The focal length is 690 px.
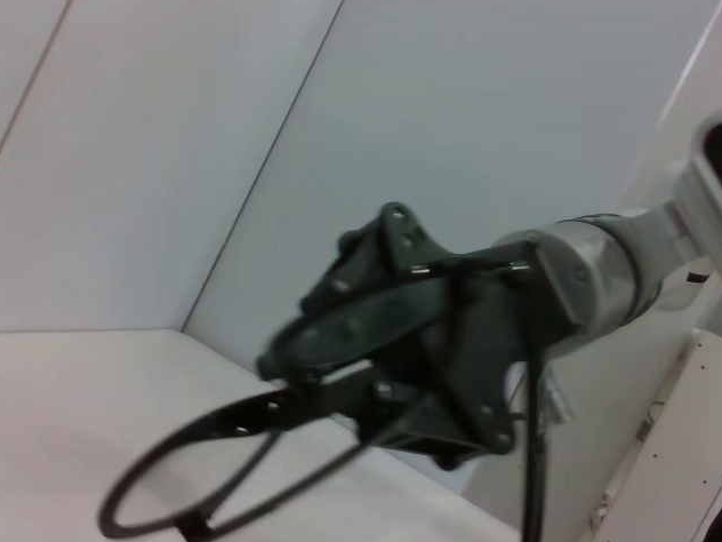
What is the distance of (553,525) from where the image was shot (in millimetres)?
1803

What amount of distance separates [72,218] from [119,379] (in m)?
0.142

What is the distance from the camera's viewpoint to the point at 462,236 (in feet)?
2.546

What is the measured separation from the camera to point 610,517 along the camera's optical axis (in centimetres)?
178.6

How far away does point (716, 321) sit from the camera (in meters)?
1.901

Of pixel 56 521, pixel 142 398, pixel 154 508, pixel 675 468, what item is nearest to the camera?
pixel 56 521

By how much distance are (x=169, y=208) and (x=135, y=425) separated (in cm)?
24.9

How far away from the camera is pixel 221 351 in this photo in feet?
2.736

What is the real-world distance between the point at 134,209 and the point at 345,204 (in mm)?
253

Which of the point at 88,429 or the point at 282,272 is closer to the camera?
the point at 88,429

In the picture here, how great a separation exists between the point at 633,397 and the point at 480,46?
4.290 ft

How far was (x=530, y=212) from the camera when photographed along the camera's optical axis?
2.491 ft

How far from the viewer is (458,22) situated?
79.0cm

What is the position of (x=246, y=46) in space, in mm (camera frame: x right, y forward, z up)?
(-114, 696, 224)

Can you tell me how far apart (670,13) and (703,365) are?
1252 millimetres

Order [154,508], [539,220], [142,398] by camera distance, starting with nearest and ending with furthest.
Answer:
[154,508], [142,398], [539,220]

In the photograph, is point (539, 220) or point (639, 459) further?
point (639, 459)

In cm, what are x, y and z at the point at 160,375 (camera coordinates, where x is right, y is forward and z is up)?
(-19.1, 66.4, -10.0)

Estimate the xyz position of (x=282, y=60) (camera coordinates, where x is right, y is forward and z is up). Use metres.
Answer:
(-0.086, 0.772, 0.233)

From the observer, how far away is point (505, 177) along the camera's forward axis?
76.6 centimetres

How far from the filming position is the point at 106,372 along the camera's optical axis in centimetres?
60.5

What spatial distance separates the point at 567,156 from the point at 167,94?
16.36 inches

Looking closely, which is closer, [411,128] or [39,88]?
[39,88]
